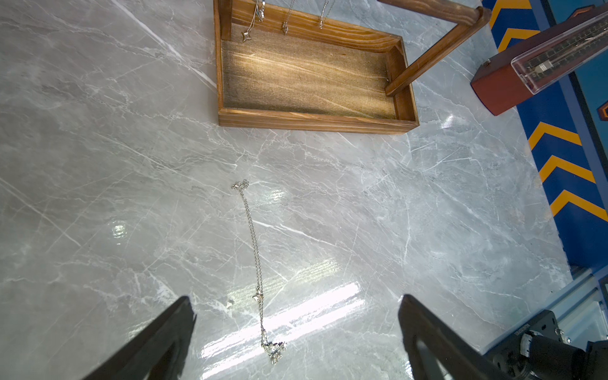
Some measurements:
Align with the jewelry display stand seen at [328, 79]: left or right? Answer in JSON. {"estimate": "right"}
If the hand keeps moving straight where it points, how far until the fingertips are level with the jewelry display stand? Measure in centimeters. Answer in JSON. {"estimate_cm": 30.9}
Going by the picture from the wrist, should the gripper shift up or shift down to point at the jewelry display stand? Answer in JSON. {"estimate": "up"}
